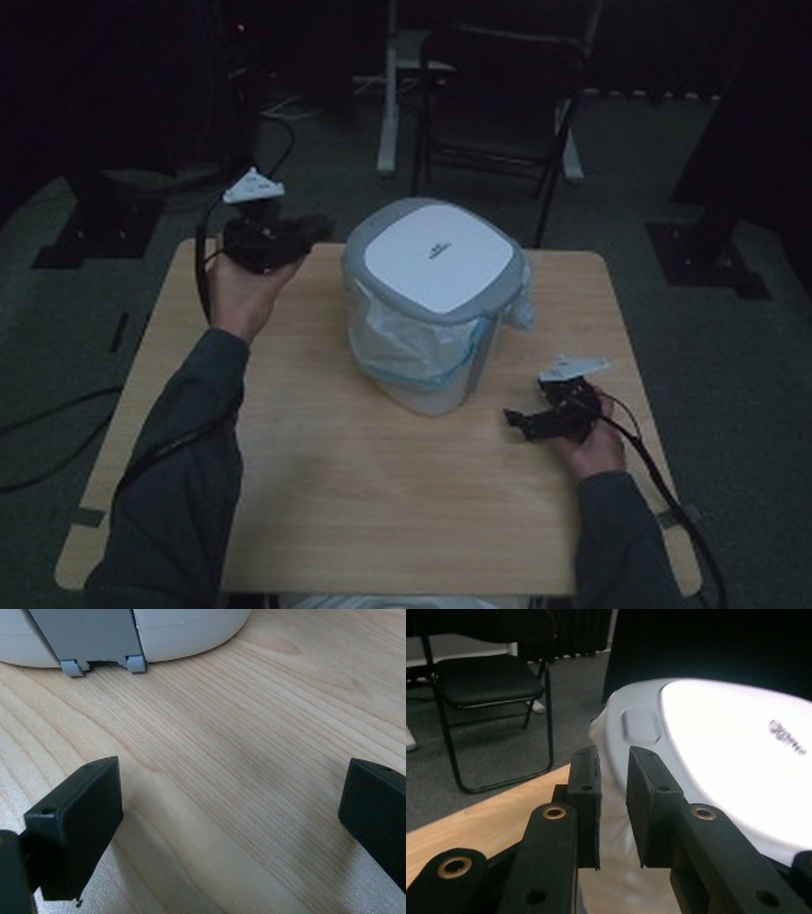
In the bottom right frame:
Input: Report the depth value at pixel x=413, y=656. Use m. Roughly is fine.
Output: 1.33 metres
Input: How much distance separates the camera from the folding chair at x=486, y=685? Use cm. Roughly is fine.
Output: 98 centimetres
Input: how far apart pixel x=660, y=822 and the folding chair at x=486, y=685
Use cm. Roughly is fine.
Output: 106 centimetres
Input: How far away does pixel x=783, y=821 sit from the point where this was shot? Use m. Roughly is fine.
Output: 0.13 metres
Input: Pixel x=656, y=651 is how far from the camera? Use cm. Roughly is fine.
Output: 141 centimetres
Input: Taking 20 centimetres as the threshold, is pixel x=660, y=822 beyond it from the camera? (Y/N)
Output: N
